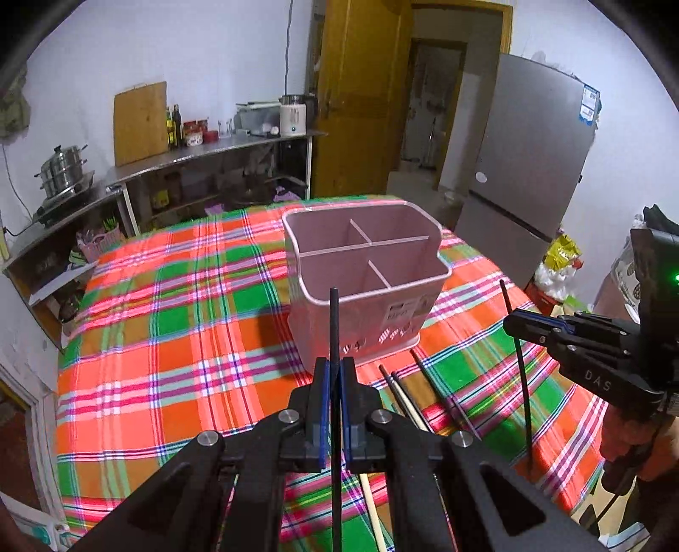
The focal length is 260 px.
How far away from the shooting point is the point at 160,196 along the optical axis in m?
1.13

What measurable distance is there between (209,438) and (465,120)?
323.3cm

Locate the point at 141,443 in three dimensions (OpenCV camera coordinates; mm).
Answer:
(-194, 146, 174)

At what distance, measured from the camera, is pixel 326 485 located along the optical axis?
0.608 ft

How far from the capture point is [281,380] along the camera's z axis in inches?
10.08

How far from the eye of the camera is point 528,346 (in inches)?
12.15

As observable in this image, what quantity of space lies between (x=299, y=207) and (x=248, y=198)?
3.013 ft

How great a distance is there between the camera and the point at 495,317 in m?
0.34

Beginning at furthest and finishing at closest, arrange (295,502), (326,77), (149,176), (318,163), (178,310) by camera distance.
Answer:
(318,163) → (326,77) → (149,176) → (178,310) → (295,502)

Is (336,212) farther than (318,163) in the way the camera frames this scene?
No

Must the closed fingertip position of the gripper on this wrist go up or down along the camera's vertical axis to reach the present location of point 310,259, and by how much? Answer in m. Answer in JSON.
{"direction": "up", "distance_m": 0.066}

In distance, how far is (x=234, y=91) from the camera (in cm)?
112.6

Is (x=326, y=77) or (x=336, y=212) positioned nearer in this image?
(x=336, y=212)

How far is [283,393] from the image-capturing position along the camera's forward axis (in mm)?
246

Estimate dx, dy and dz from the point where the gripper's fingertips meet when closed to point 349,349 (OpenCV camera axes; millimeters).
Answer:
(13, 18, 129)

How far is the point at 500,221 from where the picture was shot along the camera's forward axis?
101.2 cm

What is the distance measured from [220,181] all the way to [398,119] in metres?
1.46

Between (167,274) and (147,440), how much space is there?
0.25 meters

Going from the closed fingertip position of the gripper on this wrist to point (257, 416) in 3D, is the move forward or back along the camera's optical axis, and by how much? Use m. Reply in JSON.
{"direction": "forward", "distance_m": 0.094}

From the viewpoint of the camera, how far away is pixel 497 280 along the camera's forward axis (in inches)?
16.04

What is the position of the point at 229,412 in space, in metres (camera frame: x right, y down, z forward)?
(-0.104, 0.112, 0.221)

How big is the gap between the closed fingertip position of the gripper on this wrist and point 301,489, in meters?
0.14

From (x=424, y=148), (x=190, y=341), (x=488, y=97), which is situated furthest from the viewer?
(x=424, y=148)

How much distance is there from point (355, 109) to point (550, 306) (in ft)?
5.51

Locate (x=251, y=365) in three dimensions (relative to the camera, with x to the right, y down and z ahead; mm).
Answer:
(-91, 74, 262)

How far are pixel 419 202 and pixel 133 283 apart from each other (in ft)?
8.62

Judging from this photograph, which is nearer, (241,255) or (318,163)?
(241,255)
